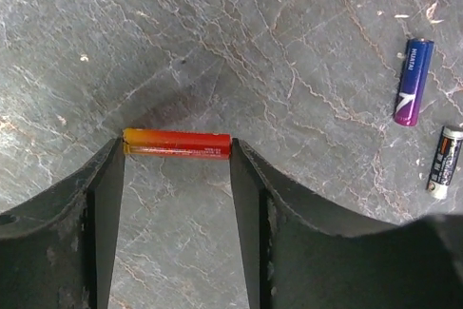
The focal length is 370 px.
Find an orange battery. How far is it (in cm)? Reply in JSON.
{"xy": [140, 141], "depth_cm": 14.3}
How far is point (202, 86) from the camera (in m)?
0.16
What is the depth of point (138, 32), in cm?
14.3
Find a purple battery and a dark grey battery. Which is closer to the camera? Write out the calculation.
Purple battery: at (414, 72), depth ≈ 17.8 cm
Dark grey battery: at (453, 134), depth ≈ 20.1 cm
Comparison: 17.8 < 20.1
Closer to the camera: purple battery
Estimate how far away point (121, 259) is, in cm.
17.4
